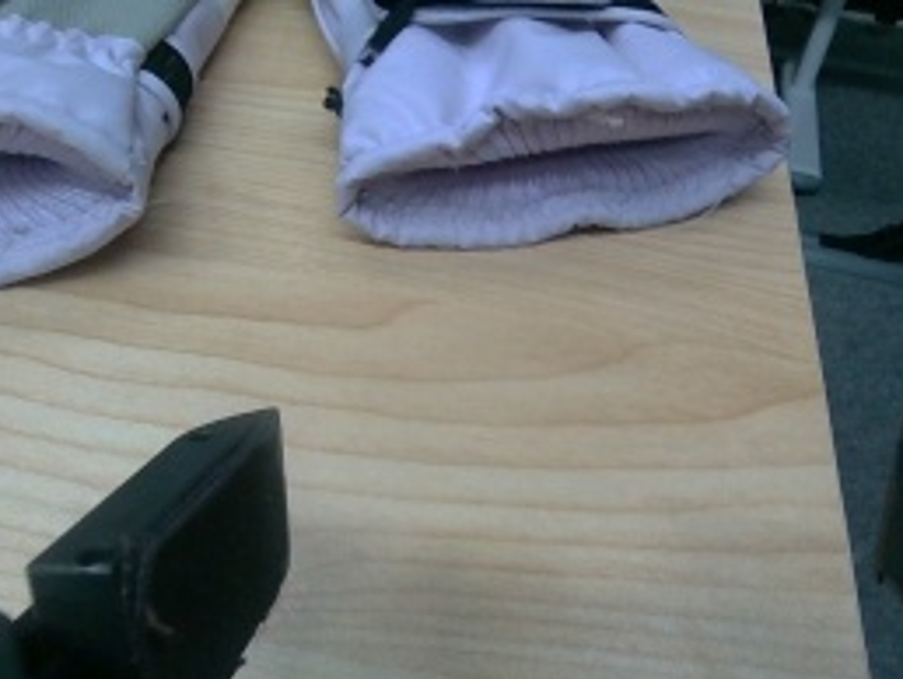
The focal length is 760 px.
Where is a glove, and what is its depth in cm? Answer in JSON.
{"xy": [547, 117], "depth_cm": 17.5}
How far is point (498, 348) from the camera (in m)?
0.17
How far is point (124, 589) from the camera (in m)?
0.06
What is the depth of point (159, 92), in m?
0.19
